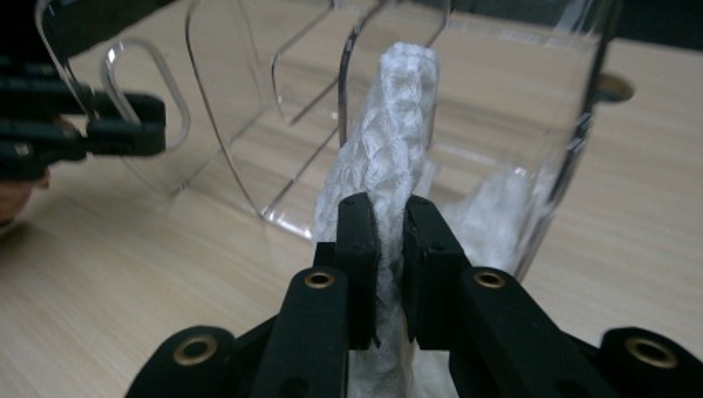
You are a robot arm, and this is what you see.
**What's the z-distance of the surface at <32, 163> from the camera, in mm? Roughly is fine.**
The surface at <32, 163> appears at a camera distance of 184 mm.

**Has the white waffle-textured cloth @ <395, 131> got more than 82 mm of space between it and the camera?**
Yes

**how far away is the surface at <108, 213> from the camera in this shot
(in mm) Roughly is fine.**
From where the picture was taken, the surface at <108, 213> is about 277 mm away.

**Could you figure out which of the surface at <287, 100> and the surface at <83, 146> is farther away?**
Between the surface at <287, 100> and the surface at <83, 146>, the one lying at greater depth is the surface at <287, 100>.

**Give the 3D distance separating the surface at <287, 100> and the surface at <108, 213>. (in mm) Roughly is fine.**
The direct distance between the surface at <287, 100> and the surface at <108, 213> works out to 178 mm.

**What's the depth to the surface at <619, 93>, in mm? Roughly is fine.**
From where the picture was taken, the surface at <619, 93> is about 321 mm away.

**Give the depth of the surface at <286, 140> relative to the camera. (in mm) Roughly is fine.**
From the lens, the surface at <286, 140> is about 310 mm away.

